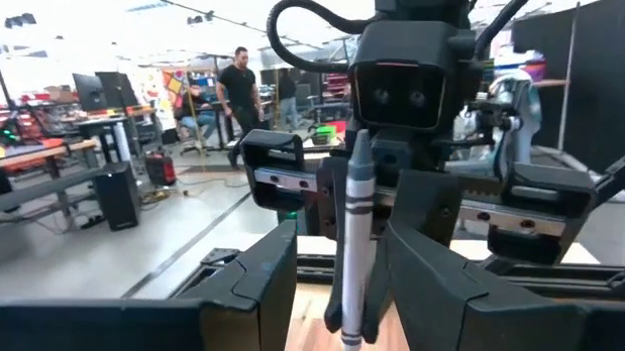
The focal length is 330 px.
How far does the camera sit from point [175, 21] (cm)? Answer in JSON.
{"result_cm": 492}
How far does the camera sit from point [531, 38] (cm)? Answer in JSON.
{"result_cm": 398}
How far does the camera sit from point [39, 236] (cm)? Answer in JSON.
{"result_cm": 325}
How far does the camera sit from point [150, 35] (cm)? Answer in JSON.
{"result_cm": 485}
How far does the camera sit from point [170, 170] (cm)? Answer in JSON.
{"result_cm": 453}
